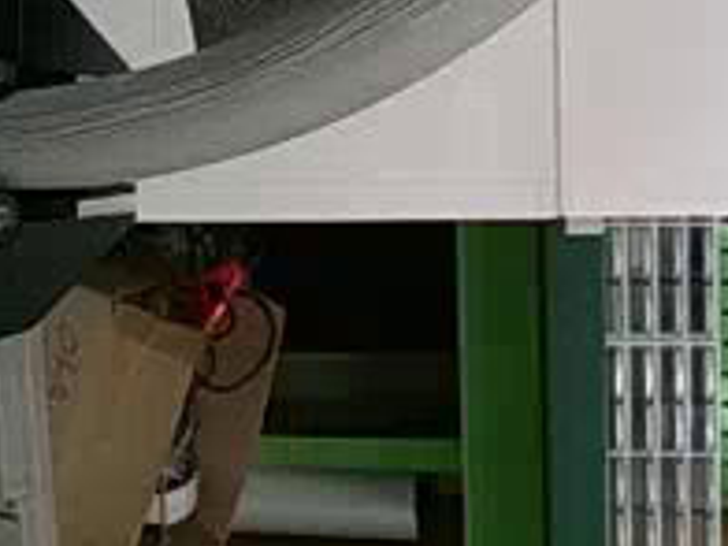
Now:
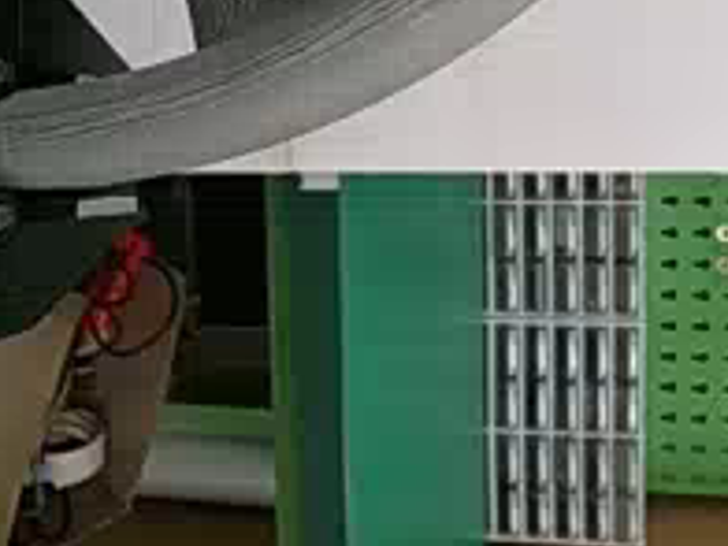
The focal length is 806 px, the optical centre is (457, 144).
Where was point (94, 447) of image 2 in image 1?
[191, 485]
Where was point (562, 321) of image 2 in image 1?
[638, 342]
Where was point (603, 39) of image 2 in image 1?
out of view
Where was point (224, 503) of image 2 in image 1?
[289, 535]
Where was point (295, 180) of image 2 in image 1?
[562, 220]
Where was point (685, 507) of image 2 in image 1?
out of view
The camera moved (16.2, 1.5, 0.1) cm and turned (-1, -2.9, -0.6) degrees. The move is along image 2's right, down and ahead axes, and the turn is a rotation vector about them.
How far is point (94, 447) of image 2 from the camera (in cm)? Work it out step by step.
Same point in image 1: (191, 485)
Lens distortion: small
Without the rotation = (191, 485) rotated by (1, 2.9, 0.6) degrees = (234, 461)
Disparity in x = 234 − 94 = 140 px
Pixels from centre = 234 − 457 = -223 px
Depth = (focal length × move right − pixels from centre × move ahead) / disparity = (806 × 16.2 − (-223) × 0.1) / 140 = (13057.2 − (-22.3)) / 140 = 13079.5 / 140 = 93.4 cm
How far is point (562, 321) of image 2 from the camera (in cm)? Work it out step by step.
Same point in image 1: (638, 342)
Lens distortion: small
Without the rotation = (638, 342) rotated by (1, 2.9, 0.6) degrees = (678, 332)
Disparity in x = 678 − 562 = 116 px
Pixels from centre = 678 − 457 = 221 px
Depth = (focal length × move right − pixels from centre × move ahead) / disparity = (806 × 16.2 − 221 × 0.1) / 116 = (13057.2 − 22.1) / 116 = 13035.1 / 116 = 112.4 cm
